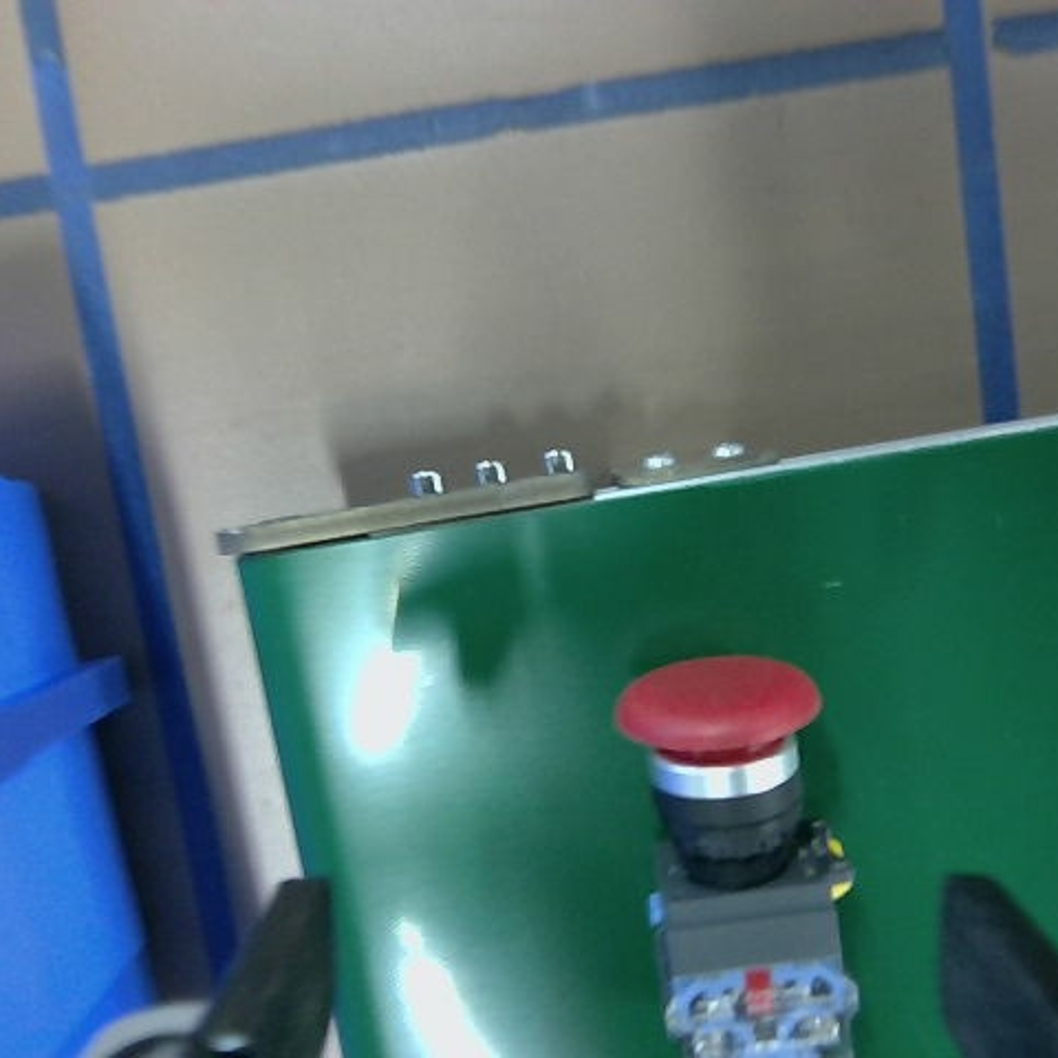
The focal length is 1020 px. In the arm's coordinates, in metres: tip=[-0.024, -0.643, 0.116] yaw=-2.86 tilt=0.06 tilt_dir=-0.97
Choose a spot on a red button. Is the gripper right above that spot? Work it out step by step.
Red button: at (706, 710)
Where the gripper would land: (632, 780)
Error right in the picture ≈ 0.015 m
Error up in the picture ≈ 0.016 m
Picture right, in the arm's axes = (cos(yaw), sin(yaw)) = (cos(-2.86), sin(-2.86)) = (-0.961, -0.278)
Picture up, in the arm's axes = (-sin(yaw), cos(yaw)) = (0.278, -0.961)
Move = error right × picture right + error up × picture up = 0.015 × (-0.961, -0.278) + 0.016 × (0.278, -0.961) = (-0.010, -0.020) m
Target = tip + move = (-0.024, -0.643) + (-0.010, -0.020) = (-0.034, -0.663) m
Length of the move = √((-0.010)² + (-0.020)²) = 0.022 m
Lined up (within 0.02 m)? 0.022 ≥ 0.02, so no
